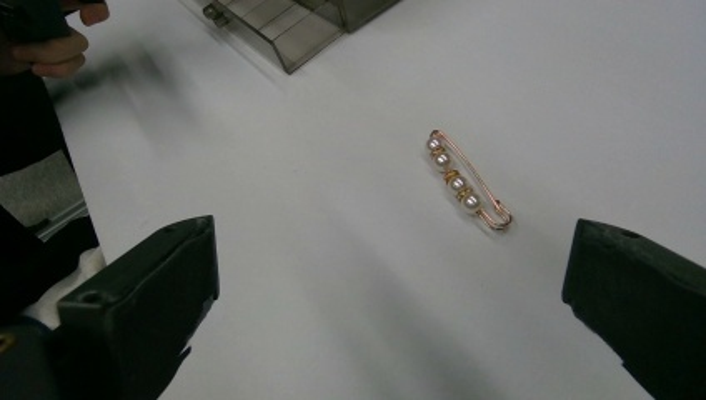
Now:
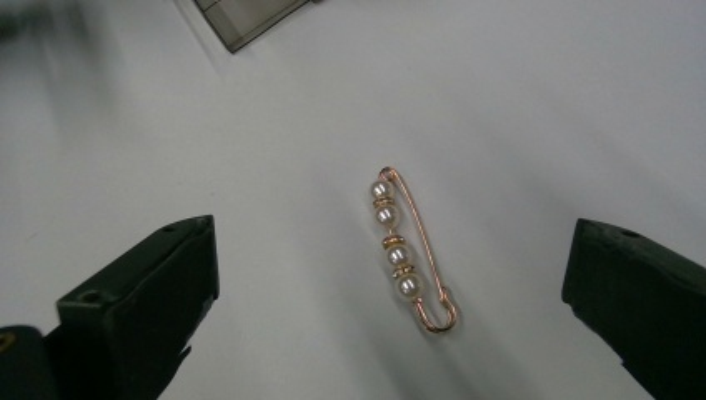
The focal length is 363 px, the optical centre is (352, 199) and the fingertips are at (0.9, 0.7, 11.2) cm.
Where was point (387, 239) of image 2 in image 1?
[447, 174]
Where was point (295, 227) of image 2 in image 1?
[369, 181]
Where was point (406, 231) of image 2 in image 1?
[459, 169]
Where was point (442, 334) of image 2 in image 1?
[502, 231]
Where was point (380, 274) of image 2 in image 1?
[445, 200]
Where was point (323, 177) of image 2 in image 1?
[385, 144]
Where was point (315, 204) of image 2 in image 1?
[383, 163]
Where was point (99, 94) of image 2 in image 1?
[182, 114]
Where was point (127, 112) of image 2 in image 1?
[209, 124]
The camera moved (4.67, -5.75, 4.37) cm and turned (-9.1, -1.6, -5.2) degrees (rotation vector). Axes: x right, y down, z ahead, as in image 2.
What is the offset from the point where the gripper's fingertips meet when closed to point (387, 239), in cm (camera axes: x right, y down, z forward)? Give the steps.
In image 1: (447, 174)
Lens distortion: small
With the camera's turn undone = (447, 174) rotated by (9.1, 1.6, 5.2) degrees = (465, 124)
Disparity in y = 124 − 239 = -115 px
Pixels from centre = 124 − 199 = -75 px
Depth = (focal length × move down − pixels from centre × move ahead) ÷ disparity = (363 × (-5.75) − (-75) × 4.37) ÷ (-115) = (-2087.25 − (-327.75)) ÷ (-115) = -1759.5 ÷ (-115) = 15.3 cm
Right of the camera = (x − centre x) × depth ÷ focal length = (387 − 352) × 15.3 ÷ 363 = 1.5 cm
Down from the camera = (y − centre y) × depth ÷ focal length = (239 − 199) × 15.3 ÷ 363 = 1.7 cm
From the fingertips = (right, down, depth) − fingertips = (1.5, 1.7, 15.3) − (0.9, 0.7, 11.2) = (0.6, 1.0, 4.1) cm
Between the fingers? no
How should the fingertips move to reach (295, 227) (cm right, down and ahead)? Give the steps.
In image 1: (369, 181)
Lens distortion: small
With the camera's turn undone = (369, 181) rotated by (9.1, 1.6, 5.2) degrees = (384, 124)
Disparity in y = 124 − 227 = -103 px
Pixels from centre = 124 − 199 = -75 px
Depth = (focal length × move down − pixels from centre × move ahead) ÷ disparity = (363 × (-5.75) − (-75) × 4.37) ÷ (-103) = (-2087.25 − (-327.75)) ÷ (-103) = -1759.5 ÷ (-103) = 17.1 cm
Right of the camera = (x − centre x) × depth ÷ focal length = (295 − 352) × 17.1 ÷ 363 = -2.7 cm
Down from the camera = (y − centre y) × depth ÷ focal length = (227 − 199) × 17.1 ÷ 363 = 1.3 cm
From the fingertips = (right, down, depth) − fingertips = (-2.7, 1.3, 17.1) − (0.9, 0.7, 11.2) = (-3.6, 0.6, 5.9) cm
Between the fingers? no
